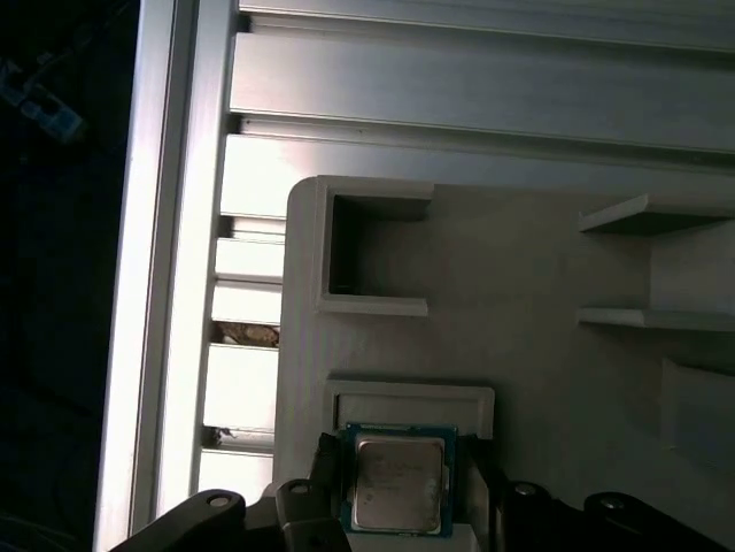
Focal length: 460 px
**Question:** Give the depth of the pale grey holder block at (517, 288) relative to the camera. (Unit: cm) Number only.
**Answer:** 16

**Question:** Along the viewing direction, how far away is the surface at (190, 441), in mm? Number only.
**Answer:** 171

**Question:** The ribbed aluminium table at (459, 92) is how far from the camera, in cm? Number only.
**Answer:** 17

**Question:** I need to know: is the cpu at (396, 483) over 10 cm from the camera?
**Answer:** yes

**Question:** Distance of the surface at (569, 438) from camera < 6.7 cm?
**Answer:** no

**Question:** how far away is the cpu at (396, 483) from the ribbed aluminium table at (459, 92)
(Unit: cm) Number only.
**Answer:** 14

